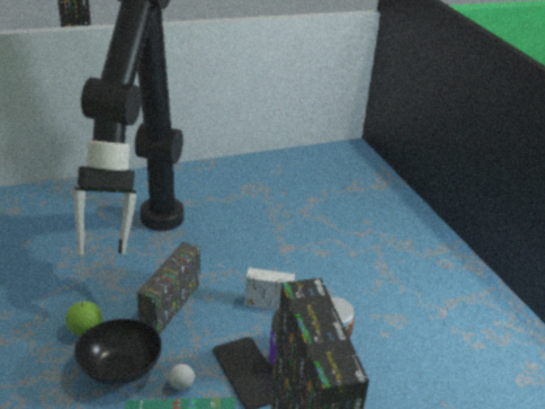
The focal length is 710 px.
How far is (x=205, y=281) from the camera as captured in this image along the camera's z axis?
1438 mm

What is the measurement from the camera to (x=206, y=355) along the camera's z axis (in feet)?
4.152

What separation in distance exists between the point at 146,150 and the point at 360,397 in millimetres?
810

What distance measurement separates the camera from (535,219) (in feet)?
4.485

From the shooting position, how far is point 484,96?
1.463m

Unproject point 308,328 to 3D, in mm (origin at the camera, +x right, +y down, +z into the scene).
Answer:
(45, 156, 886)

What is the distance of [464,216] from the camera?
158.9 cm

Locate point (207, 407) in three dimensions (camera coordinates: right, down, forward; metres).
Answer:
(-0.104, 0.325, 1.131)

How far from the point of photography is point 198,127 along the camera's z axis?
70.28 inches

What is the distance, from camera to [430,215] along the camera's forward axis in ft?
5.536

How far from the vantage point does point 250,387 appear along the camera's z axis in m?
1.198

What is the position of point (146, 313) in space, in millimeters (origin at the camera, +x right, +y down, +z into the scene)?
(-225, 196, 1278)

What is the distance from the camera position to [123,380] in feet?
3.787
